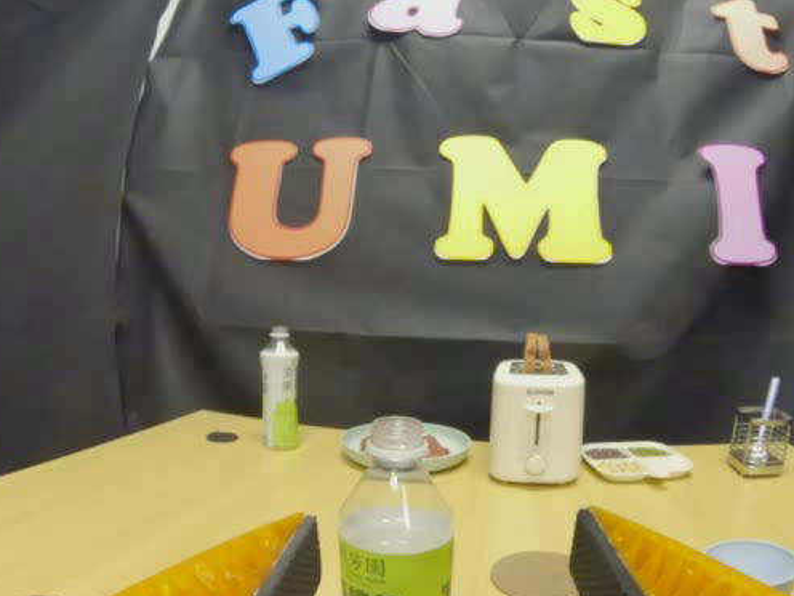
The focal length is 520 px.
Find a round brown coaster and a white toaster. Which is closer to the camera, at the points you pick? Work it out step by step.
Round brown coaster: at (533, 575), depth ≈ 39.7 cm
White toaster: at (540, 399), depth ≈ 65.3 cm
Comparison: 39.7 < 65.3
Closer to the camera: round brown coaster
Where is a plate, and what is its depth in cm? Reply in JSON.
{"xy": [447, 436], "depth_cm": 82.5}
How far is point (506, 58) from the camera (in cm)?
98.6
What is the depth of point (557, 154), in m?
0.988
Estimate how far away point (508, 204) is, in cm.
98.7
